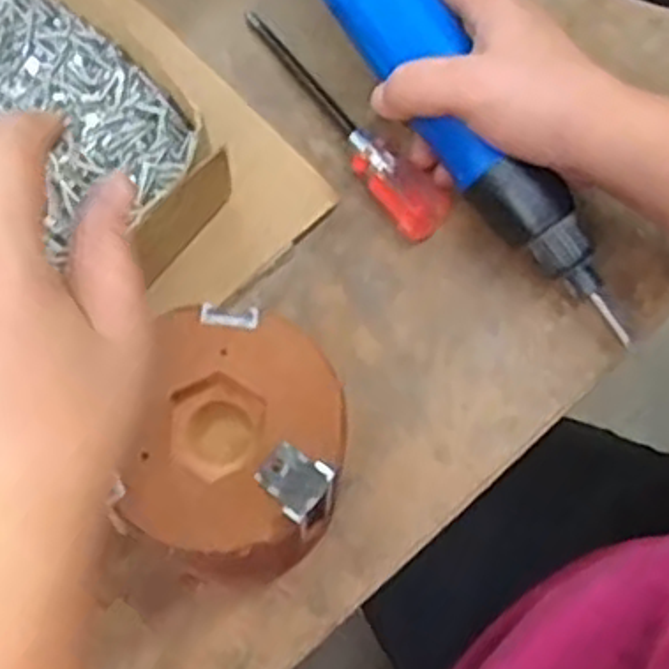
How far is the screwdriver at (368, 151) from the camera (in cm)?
43.7
